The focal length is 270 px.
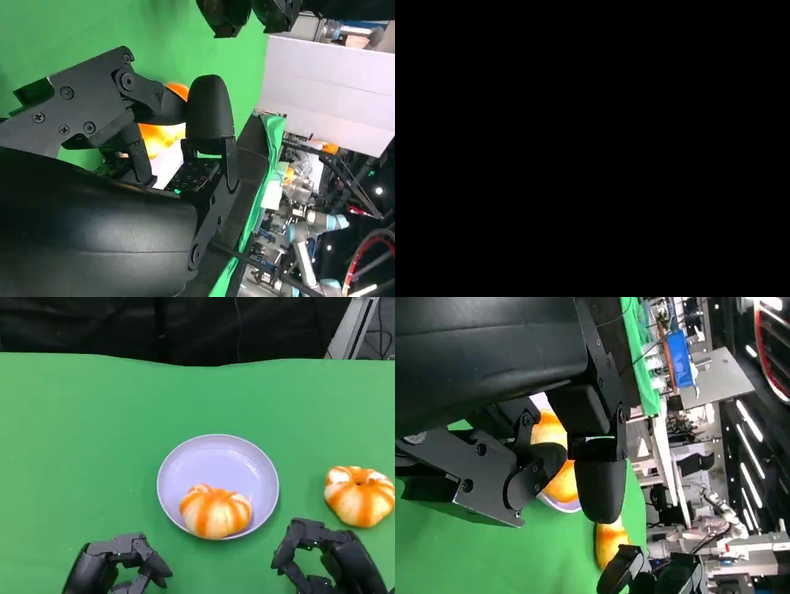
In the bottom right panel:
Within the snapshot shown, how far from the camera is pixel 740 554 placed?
8.255ft

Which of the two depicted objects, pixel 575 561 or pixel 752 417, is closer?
pixel 575 561

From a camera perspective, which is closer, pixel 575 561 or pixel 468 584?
pixel 468 584

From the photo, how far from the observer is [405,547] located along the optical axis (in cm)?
15.2

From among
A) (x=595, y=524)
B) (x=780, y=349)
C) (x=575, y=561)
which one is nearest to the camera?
(x=575, y=561)

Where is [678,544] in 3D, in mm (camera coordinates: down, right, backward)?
(1002, 864, -2679)

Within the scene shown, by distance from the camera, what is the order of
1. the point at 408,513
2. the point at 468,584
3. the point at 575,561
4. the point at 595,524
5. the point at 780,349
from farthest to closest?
the point at 780,349
the point at 595,524
the point at 575,561
the point at 468,584
the point at 408,513

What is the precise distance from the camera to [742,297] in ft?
17.813

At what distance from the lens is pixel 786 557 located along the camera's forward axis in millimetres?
5224

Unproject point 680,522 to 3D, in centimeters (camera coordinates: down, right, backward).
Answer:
(99.8, 113.7, -345.3)

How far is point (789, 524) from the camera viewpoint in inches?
206.84

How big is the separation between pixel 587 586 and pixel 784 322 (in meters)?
5.961

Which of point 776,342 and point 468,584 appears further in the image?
point 776,342

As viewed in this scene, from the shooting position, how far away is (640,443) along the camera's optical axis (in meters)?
2.642

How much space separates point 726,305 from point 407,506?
6.819m

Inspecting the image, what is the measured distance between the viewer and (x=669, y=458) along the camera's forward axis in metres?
1.752

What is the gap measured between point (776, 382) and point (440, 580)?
675.7 centimetres

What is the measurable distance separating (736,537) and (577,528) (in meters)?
2.521

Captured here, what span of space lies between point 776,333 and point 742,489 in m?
3.138

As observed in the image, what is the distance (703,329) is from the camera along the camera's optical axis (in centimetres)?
581.2

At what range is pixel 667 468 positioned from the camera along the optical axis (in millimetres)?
1561

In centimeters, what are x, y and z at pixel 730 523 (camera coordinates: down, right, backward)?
(68.6, 120.8, -232.1)

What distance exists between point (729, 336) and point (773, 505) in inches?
147.33
